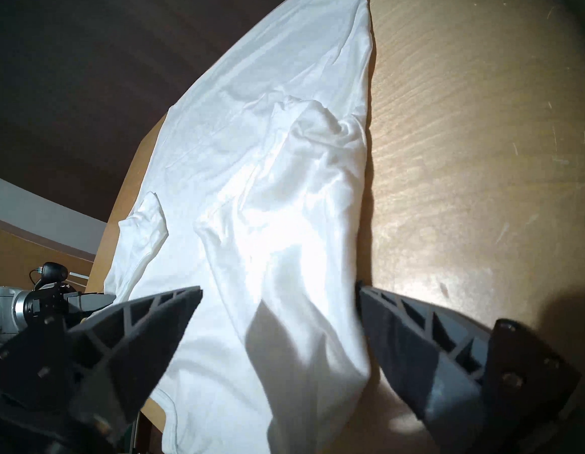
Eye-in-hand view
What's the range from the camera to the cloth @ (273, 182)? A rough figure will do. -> 0.16 meters
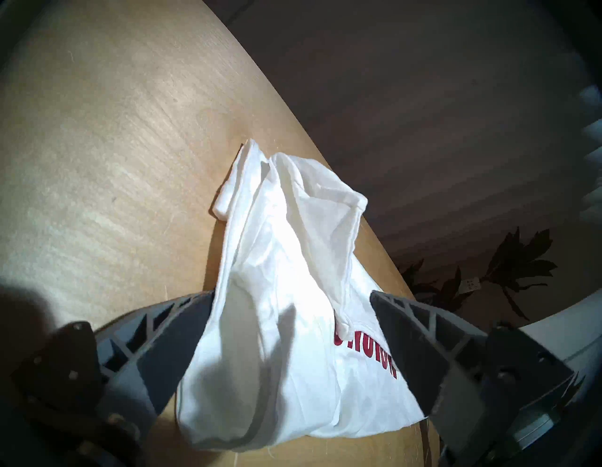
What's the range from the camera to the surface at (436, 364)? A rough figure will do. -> 0.06 meters
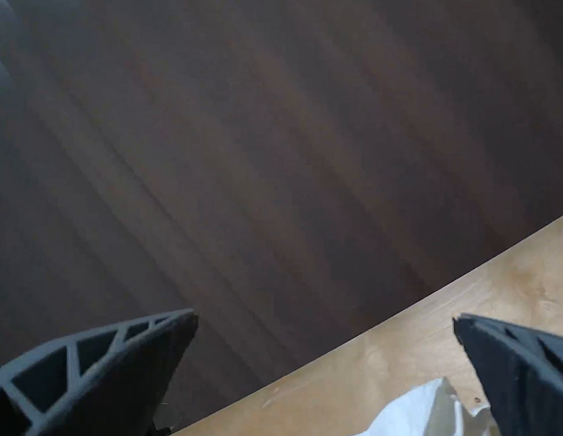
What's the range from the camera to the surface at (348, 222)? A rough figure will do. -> 1.01 meters
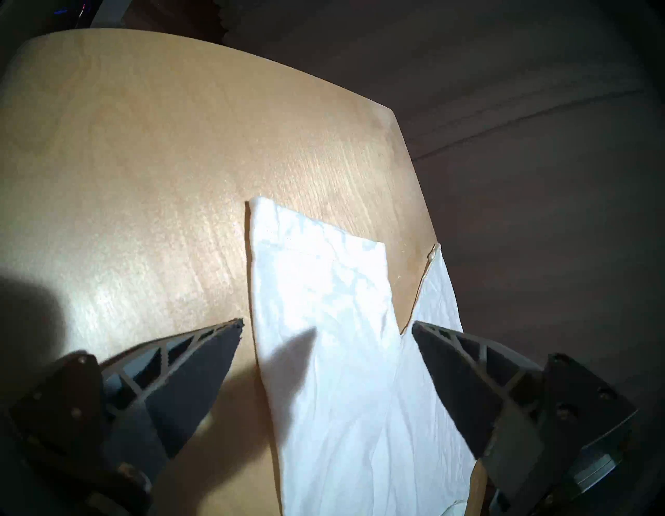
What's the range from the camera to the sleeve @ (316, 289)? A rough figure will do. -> 0.17 meters
